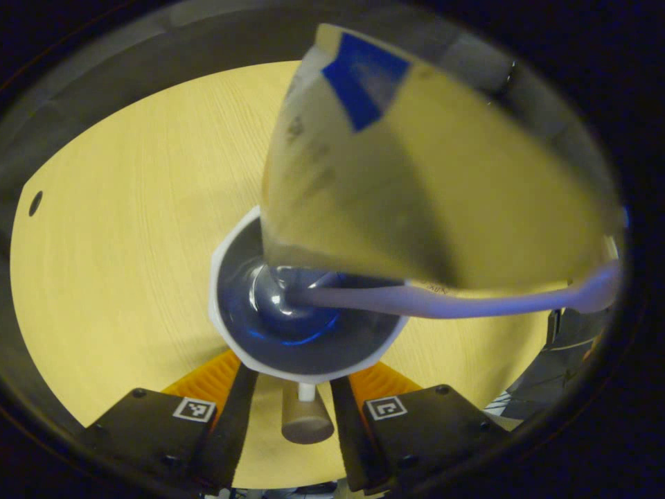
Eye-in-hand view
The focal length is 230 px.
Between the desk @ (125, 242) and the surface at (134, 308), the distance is 8.5 cm.
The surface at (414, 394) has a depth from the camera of 7.1 cm.
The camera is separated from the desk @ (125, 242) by 16.2 cm.
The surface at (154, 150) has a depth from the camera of 20.0 cm.
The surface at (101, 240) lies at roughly 15.4 cm from the camera.
